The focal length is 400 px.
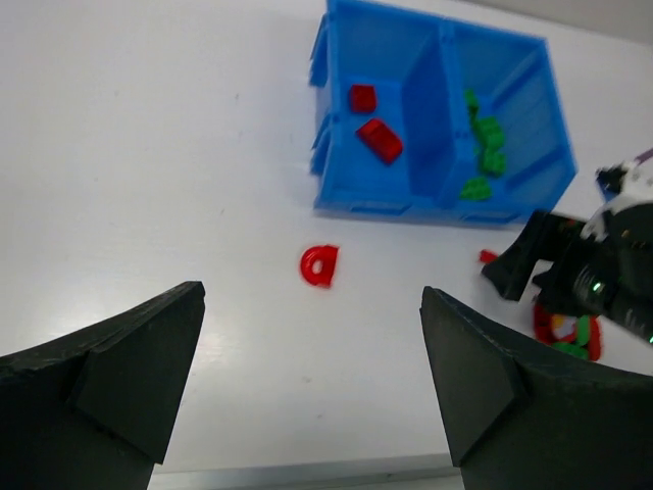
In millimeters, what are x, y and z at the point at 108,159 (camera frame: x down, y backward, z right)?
(-100, -448, -245)

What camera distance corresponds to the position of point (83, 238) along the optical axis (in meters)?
0.417

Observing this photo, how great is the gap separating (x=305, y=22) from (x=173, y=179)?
311 millimetres

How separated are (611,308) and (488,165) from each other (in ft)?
0.899

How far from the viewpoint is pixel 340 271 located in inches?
18.81

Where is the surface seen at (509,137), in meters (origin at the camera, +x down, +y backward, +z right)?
(-0.161, -0.576, 0.265)

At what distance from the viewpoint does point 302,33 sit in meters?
0.571

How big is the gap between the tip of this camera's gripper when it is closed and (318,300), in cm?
31.4

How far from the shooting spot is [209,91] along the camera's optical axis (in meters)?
0.506

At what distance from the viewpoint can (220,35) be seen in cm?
53.5

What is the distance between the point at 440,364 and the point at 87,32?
0.578m

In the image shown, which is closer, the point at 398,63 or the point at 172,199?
the point at 172,199

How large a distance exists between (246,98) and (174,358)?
458mm

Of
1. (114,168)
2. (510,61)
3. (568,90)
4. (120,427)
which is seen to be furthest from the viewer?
(568,90)

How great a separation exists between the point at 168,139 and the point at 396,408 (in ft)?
1.338

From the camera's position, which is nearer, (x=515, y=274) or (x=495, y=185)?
(x=515, y=274)

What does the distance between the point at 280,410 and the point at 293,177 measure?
0.271 m

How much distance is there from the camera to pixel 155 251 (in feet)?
1.414

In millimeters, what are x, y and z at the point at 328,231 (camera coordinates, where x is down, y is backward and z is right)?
(-21, -489, 2)

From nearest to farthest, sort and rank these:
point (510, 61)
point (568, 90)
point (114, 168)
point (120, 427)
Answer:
point (120, 427) < point (114, 168) < point (510, 61) < point (568, 90)

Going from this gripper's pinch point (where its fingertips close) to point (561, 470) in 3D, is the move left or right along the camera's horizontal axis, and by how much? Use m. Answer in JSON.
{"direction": "right", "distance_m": 0.044}

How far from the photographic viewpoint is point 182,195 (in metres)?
0.457

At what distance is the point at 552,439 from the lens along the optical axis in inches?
2.49

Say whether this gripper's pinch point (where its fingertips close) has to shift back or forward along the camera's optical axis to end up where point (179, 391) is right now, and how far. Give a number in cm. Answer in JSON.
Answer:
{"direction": "back", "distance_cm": 2.3}

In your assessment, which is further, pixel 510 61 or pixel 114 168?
pixel 510 61

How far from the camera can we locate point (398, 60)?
0.545 meters

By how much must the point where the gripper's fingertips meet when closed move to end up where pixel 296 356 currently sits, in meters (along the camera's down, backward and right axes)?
(0.101, -0.287, -0.027)
